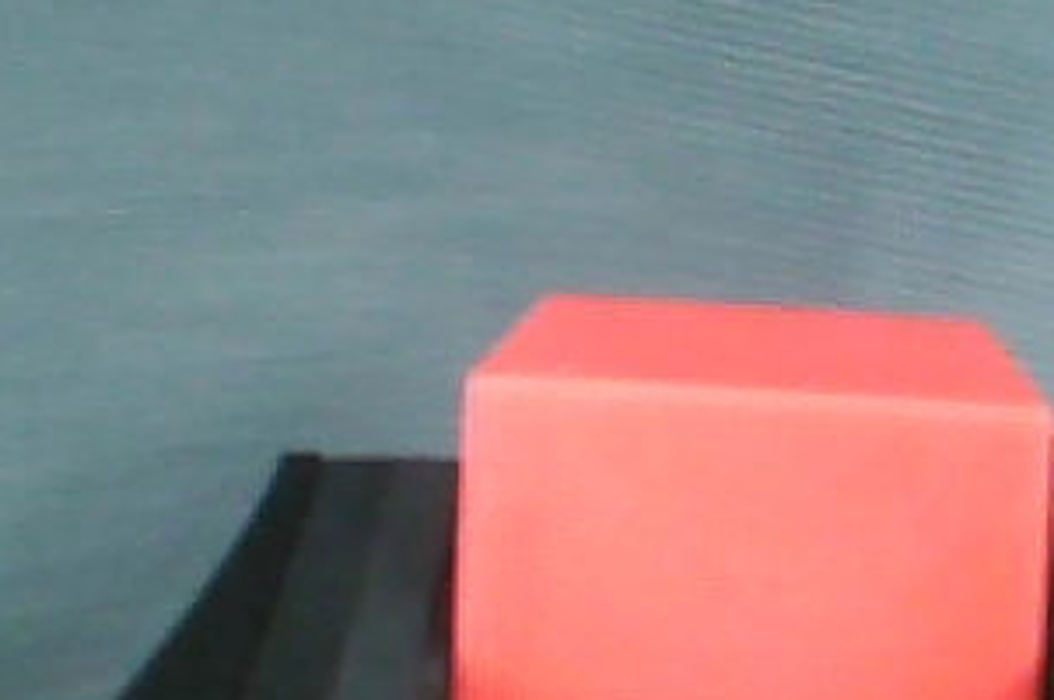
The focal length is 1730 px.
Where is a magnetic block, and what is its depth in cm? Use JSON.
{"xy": [758, 628], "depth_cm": 9.9}
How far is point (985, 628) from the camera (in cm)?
9.9
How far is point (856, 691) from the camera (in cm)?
9.9
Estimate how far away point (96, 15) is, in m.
0.153
